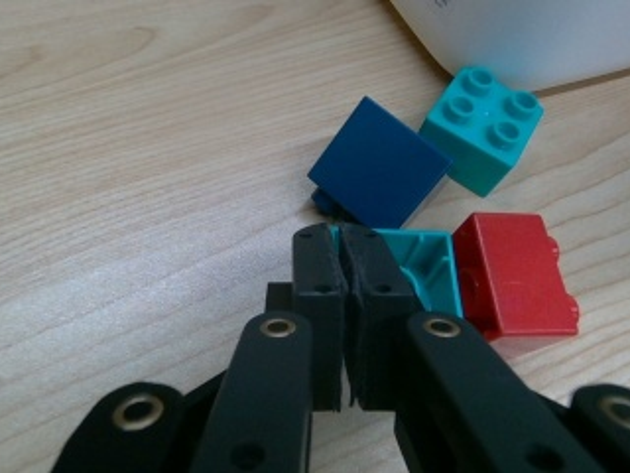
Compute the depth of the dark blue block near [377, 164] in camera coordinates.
Close to 4.8 in.
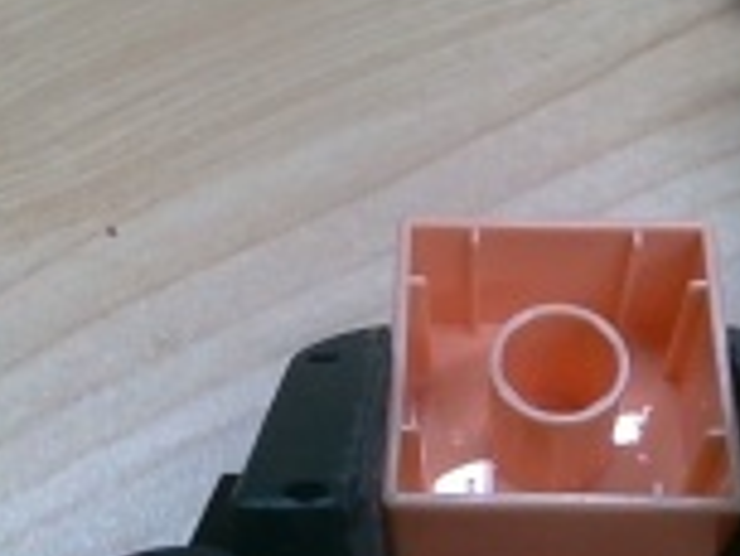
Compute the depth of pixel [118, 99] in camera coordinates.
Close to 6.0 in.
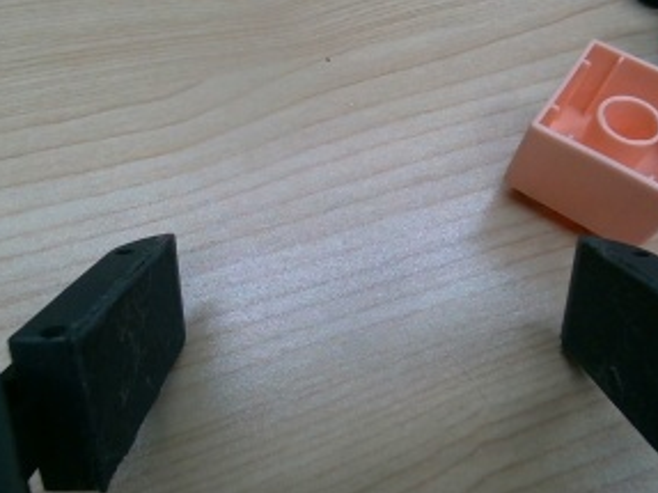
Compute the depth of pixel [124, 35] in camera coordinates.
Close to 5.7 in.
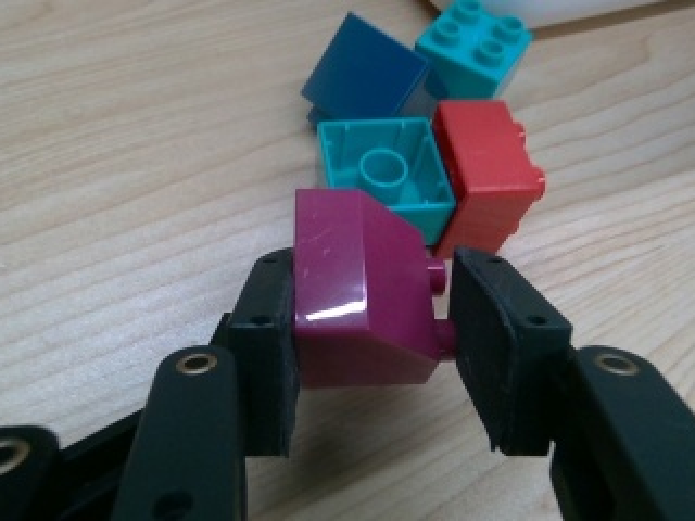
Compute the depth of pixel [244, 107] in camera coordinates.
Close to 6.4 in.
